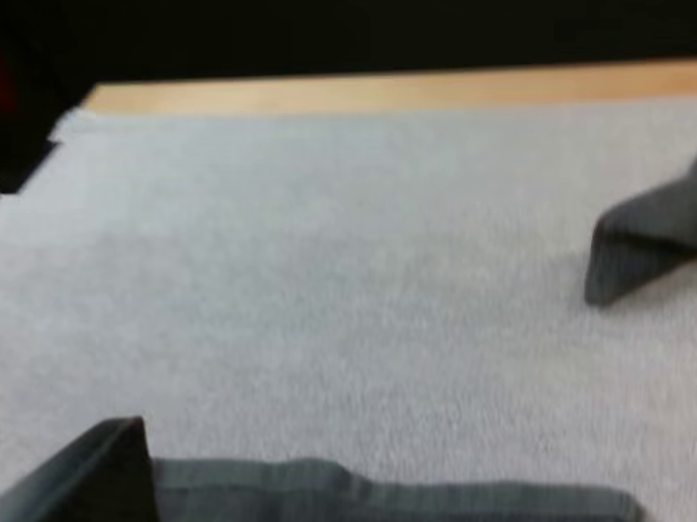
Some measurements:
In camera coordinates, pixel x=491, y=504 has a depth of 0.42 meters.
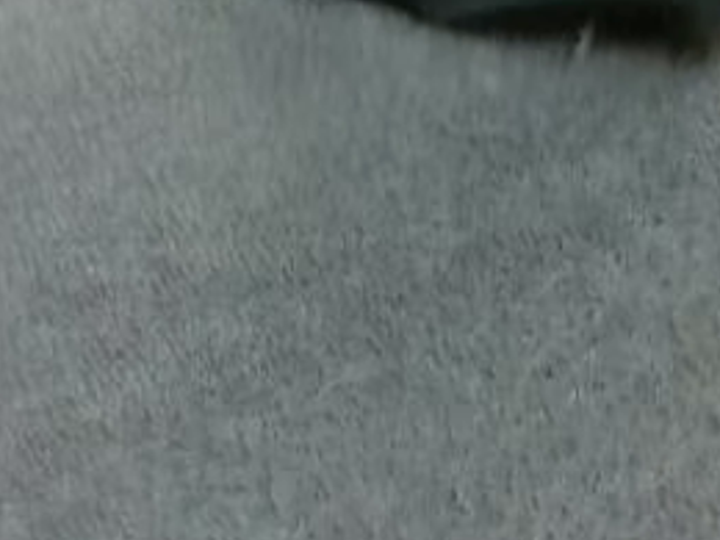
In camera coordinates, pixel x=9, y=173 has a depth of 0.38 meters.
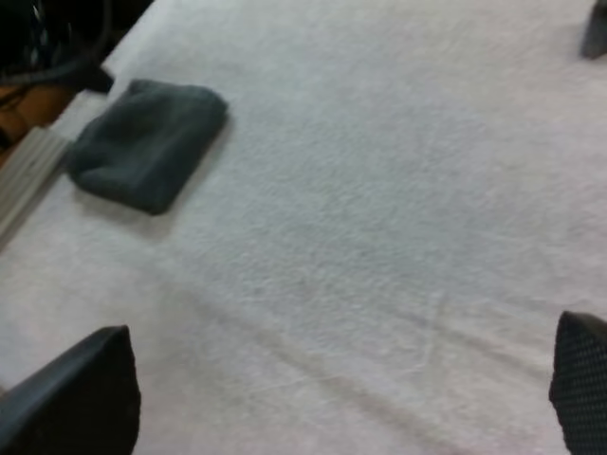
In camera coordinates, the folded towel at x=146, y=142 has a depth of 0.59 meters.
